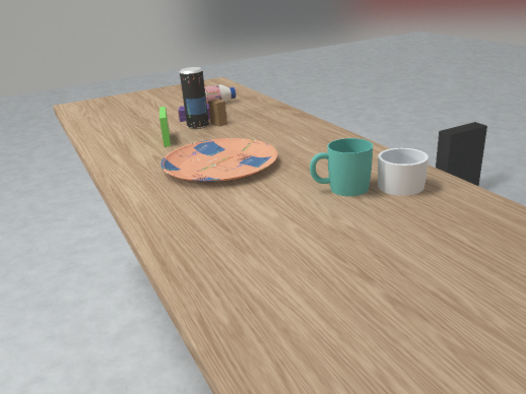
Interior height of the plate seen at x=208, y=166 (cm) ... 1.5
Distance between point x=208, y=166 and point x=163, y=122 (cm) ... 17.8
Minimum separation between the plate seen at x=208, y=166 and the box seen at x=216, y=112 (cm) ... 14.3
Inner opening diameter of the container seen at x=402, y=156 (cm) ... 7.0
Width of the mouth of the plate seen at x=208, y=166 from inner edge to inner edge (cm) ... 21.6
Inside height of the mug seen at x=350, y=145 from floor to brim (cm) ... 7.4
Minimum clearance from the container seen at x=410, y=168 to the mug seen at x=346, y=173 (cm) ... 1.0
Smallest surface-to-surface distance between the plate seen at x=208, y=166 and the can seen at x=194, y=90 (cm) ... 14.1
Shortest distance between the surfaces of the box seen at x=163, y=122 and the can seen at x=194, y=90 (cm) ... 5.0
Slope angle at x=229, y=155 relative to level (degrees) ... 0
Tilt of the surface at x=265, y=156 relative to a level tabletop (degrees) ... 22
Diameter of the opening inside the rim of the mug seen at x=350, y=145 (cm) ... 6.9
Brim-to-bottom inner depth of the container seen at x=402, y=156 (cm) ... 4.5
